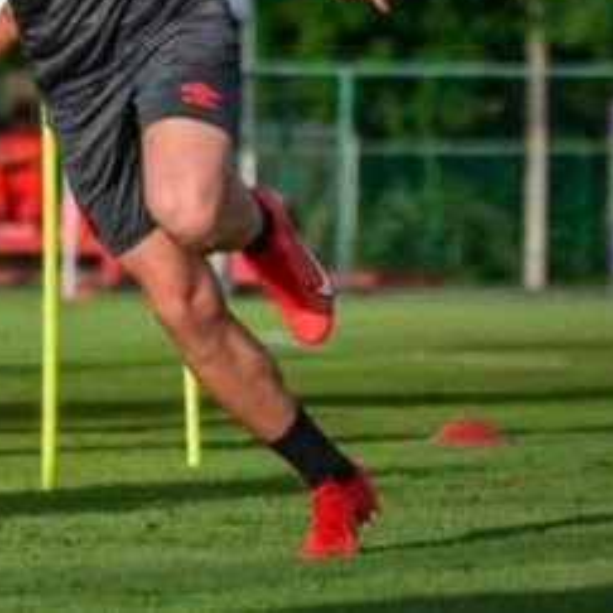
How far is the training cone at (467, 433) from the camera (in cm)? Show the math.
Edge pixels: (431, 435), (504, 435)
True size ≈ 22.4 cm
Apparent size = 504 - 431 = 73 px
Focal length ≈ 4400 px
Distance from the camera = focal length * true size / apparent size = 4400 * 22.4 / 73 = 1350.1 cm
